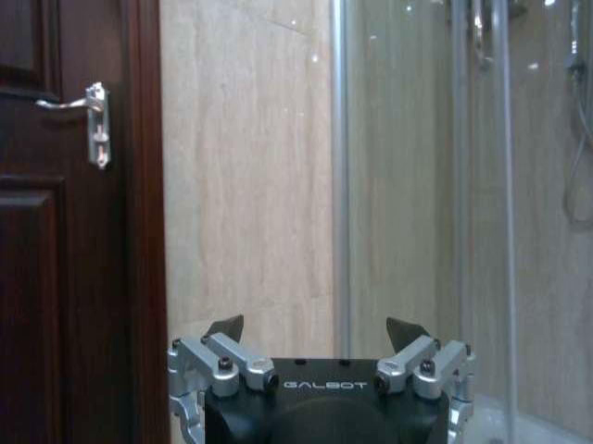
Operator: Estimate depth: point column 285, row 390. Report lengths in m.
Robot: 0.124 m
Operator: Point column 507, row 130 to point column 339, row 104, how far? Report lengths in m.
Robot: 0.472 m
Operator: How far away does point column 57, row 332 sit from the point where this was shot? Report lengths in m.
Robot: 0.667 m
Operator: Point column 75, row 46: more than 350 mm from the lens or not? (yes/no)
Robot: Yes
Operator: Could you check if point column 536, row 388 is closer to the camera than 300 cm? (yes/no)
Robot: Yes
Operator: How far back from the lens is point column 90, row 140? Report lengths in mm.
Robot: 694 mm
